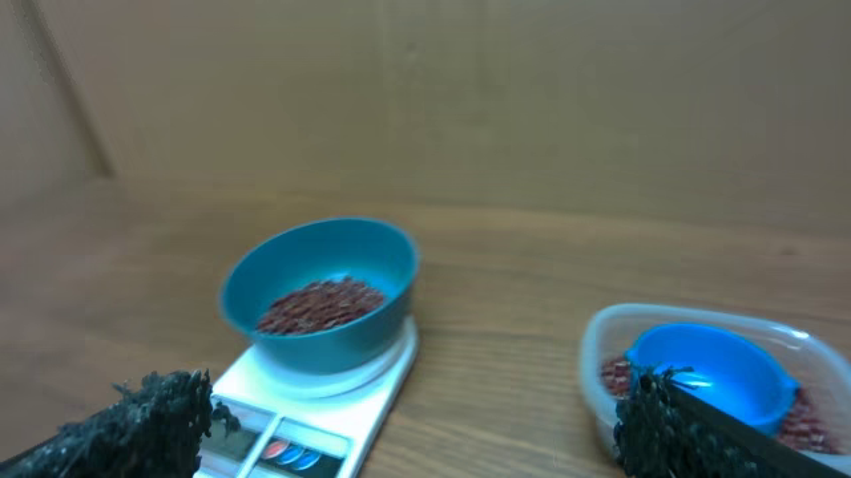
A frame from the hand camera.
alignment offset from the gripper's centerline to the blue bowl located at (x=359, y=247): left: 0.066 m and down: 0.122 m
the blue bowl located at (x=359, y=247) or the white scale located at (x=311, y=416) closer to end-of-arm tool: white scale
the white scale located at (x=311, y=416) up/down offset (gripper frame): down: 0.200 m
